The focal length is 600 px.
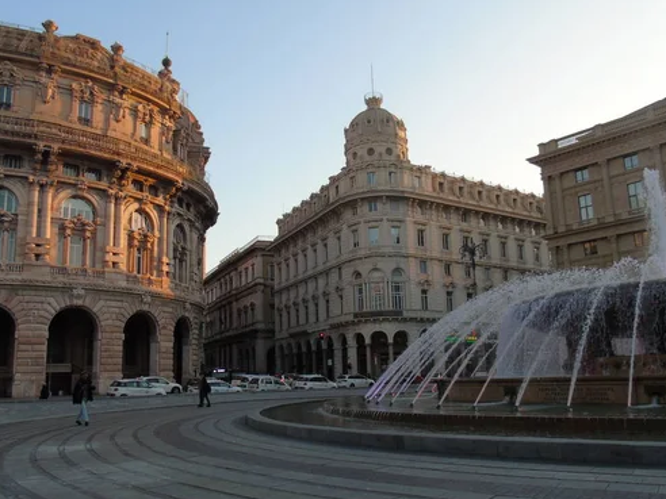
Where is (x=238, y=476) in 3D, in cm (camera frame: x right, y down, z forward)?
(-140, 339, 886)

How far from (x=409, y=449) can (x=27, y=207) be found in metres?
32.8

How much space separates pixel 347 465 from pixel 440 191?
179ft

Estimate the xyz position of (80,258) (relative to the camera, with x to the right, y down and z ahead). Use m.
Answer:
(-15.80, 0.60, 37.59)

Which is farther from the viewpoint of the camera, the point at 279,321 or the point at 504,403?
the point at 279,321

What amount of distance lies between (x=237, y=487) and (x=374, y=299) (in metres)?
49.4

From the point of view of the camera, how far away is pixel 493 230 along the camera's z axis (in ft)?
213

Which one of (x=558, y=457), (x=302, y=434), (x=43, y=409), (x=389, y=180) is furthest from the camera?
(x=389, y=180)

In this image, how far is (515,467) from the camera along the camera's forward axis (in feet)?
28.3

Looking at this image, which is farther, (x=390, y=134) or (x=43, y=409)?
(x=390, y=134)

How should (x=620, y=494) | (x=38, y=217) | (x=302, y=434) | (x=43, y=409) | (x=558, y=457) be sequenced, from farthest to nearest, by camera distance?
(x=38, y=217), (x=43, y=409), (x=302, y=434), (x=558, y=457), (x=620, y=494)

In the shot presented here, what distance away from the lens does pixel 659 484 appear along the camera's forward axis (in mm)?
7070

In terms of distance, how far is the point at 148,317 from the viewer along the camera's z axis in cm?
4024

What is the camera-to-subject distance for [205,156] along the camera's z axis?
183ft

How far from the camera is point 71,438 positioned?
48.4ft

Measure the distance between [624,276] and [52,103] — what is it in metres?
34.6

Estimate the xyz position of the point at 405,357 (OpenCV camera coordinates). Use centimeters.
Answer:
(239, 357, 1961)

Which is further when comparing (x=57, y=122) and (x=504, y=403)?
(x=57, y=122)

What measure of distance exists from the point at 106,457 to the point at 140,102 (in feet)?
117

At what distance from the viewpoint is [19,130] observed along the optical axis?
35480mm

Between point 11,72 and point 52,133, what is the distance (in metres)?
4.93

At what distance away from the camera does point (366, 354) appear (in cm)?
5689

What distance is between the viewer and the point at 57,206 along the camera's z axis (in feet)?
122
